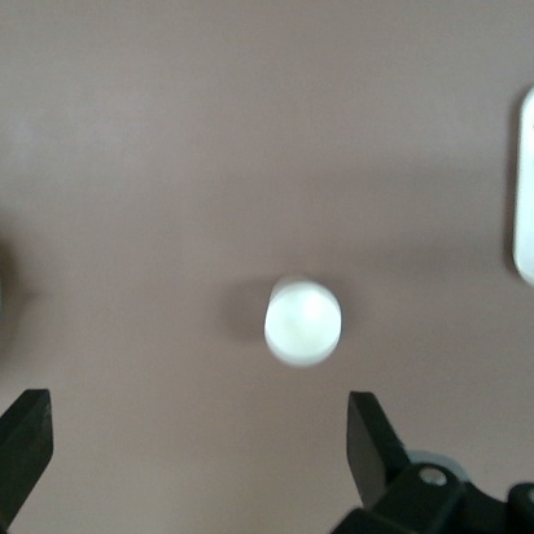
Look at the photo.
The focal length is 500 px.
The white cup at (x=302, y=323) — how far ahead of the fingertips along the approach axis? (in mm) 345 mm
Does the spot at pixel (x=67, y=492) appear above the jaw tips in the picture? no
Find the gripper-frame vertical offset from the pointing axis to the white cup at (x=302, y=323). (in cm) 6.5 cm down
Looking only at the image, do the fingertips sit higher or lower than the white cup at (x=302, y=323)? lower
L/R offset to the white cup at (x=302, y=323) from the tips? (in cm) 8.3 cm right
